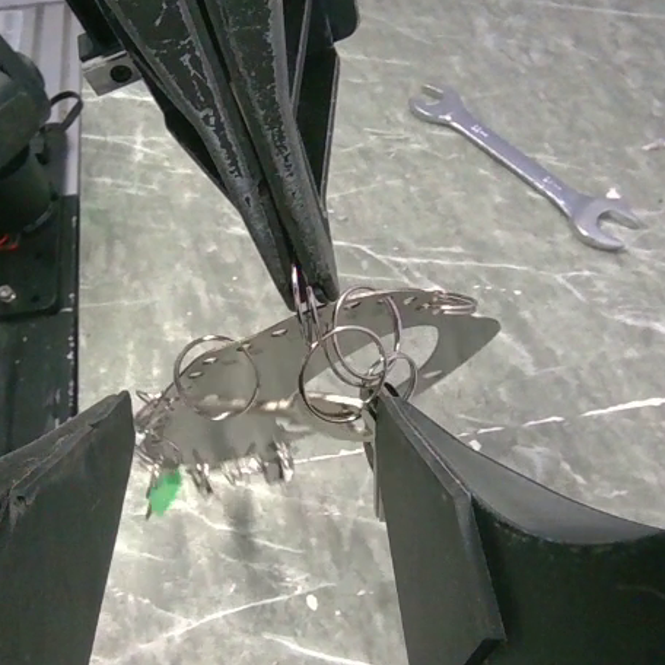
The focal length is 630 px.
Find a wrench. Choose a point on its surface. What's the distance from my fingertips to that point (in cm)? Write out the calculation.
Where the fingertips would meet: at (255, 412), depth ≈ 14.9 cm
Wrench: at (442, 110), depth ≈ 56.5 cm
Forward = object depth - fingertip depth = 56.5 - 14.9 = 41.6 cm
Right of the fingertips ≈ 15.1 cm
Down from the fingertips ≈ -21.8 cm
Straight-line distance = √(forward² + right² + down²) = √(41.6² + 15.1² + (-21.8)²) = 49.3 cm
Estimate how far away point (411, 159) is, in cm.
54.0
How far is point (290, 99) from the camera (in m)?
0.13
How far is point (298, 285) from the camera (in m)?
0.14
